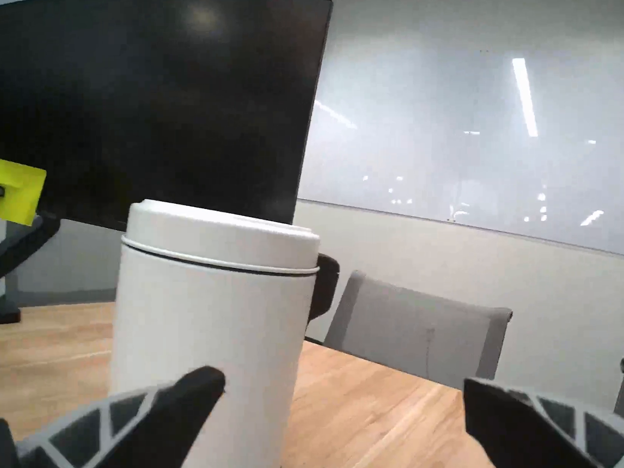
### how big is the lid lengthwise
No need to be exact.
6 inches

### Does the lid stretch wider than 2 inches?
Nope

